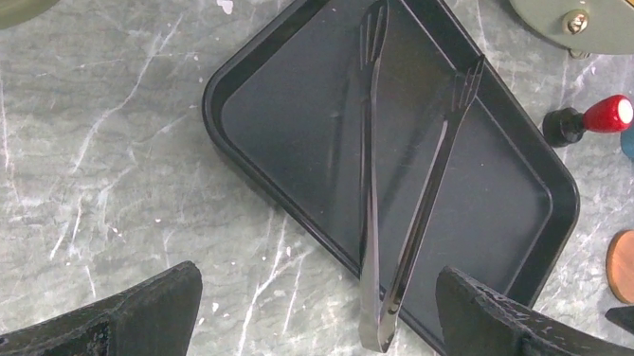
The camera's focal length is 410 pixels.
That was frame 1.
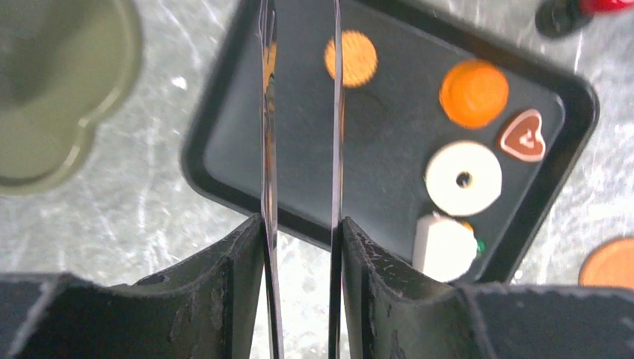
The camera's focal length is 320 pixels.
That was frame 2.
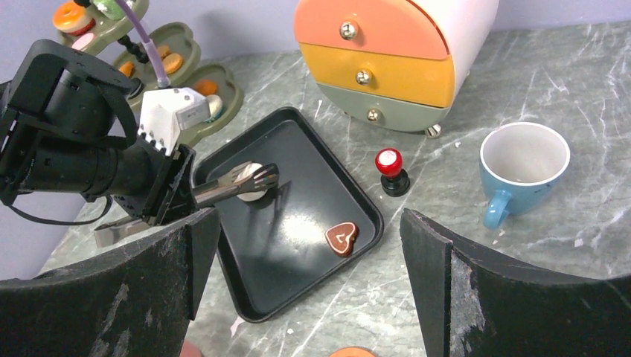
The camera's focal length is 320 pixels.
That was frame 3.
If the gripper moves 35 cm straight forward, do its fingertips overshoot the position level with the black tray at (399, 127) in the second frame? Yes.
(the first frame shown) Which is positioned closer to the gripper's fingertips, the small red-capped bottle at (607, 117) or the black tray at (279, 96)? black tray
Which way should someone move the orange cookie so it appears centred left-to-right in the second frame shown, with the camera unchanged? left
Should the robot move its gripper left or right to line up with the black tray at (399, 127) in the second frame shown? right
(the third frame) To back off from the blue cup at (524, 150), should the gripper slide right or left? left
